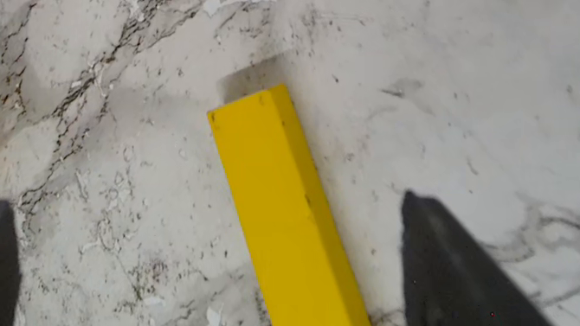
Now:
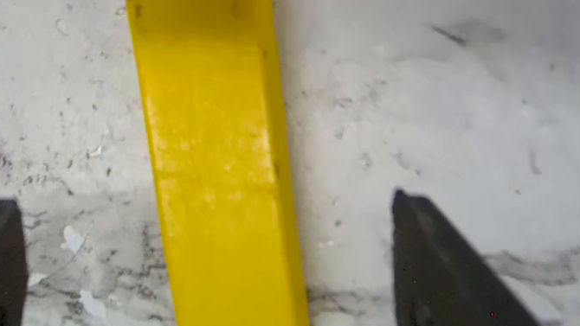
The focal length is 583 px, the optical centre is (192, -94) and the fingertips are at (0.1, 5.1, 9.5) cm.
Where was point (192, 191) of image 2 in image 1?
[268, 238]
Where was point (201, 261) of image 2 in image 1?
[281, 288]
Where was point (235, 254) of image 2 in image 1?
[304, 280]
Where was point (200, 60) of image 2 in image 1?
[254, 145]
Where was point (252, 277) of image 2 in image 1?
[314, 291]
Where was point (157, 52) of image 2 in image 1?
[227, 141]
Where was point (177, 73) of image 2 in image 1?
[243, 157]
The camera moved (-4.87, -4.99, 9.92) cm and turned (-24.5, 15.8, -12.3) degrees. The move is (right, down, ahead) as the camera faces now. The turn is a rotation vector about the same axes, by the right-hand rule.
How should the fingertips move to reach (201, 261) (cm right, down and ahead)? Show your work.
Same point in image 1: (281, 288)
Lens distortion: small
With the camera's turn undone = (281, 288) rotated by (24.5, -15.8, 12.3) degrees = (70, -9)
Shift in y = -9 - 261 = -270 px
Pixels from centre = -9 - (-94) = 85 px
Depth = (focal length × move down - pixels from centre × move ahead) / shift = (583 × (-4.99) - 85 × 9.92) / (-270) = (-2909.17 - 843.2) / (-270) = -3752.37 / (-270) = 13.9 cm
Right of the camera ≈ 0.2 cm
Down from the camera ≈ 7.9 cm
Offset = (right, down, depth) - fingertips = (0.2, 7.9, 13.9) - (0.1, 5.1, 9.5) = (0.1, 2.8, 4.4) cm
Would the fingertips close on that exact spot? no
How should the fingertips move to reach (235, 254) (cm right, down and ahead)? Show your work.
Same point in image 1: (304, 280)
Lens distortion: small
With the camera's turn undone = (304, 280) rotated by (24.5, -15.8, 12.3) degrees = (91, -13)
Shift in y = -13 - 254 = -267 px
Pixels from centre = -13 - (-94) = 81 px
Depth = (focal length × move down - pixels from centre × move ahead) / shift = (583 × (-4.99) - 81 × 9.92) / (-267) = (-2909.17 - 803.52) / (-267) = -3712.69 / (-267) = 13.9 cm
Right of the camera ≈ 1.0 cm
Down from the camera ≈ 7.8 cm
Offset = (right, down, depth) - fingertips = (1.0, 7.8, 13.9) - (0.1, 5.1, 9.5) = (0.9, 2.7, 4.4) cm
Would the fingertips close on that exact spot? no
